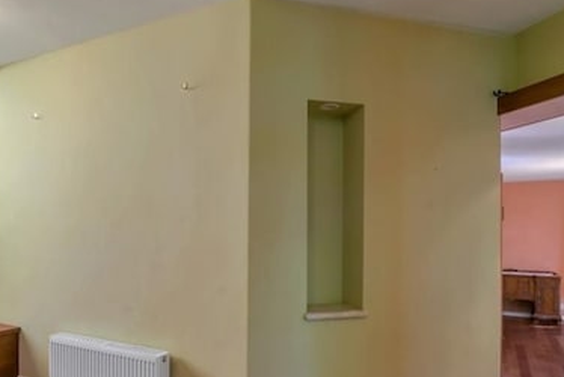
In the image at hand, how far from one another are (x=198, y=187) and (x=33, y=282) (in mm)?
1760

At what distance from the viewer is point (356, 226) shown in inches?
107

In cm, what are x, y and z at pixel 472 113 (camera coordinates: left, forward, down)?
(-130, 298, -50)

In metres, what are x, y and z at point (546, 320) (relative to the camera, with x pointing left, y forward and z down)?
(-4.99, 7.93, 2.55)

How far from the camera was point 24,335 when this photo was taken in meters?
3.10

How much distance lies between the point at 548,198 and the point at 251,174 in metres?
8.05

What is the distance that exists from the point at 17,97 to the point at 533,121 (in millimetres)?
4011

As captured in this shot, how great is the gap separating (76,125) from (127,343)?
65.3 inches

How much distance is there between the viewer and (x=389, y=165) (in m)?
2.77

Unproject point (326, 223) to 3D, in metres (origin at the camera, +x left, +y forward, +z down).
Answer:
(-0.30, 2.82, 0.26)

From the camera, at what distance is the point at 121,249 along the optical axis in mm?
2759

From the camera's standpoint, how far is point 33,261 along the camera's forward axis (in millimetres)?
3116

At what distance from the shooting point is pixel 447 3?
2.66 metres

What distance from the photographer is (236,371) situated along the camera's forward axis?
91.3 inches

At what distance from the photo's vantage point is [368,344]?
258cm

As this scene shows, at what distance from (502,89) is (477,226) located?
0.99m

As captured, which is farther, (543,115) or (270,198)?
(543,115)

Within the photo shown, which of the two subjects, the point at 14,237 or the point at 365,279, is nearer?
the point at 365,279

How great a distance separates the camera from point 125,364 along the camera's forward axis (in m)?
2.50

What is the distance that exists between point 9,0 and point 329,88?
79.8 inches
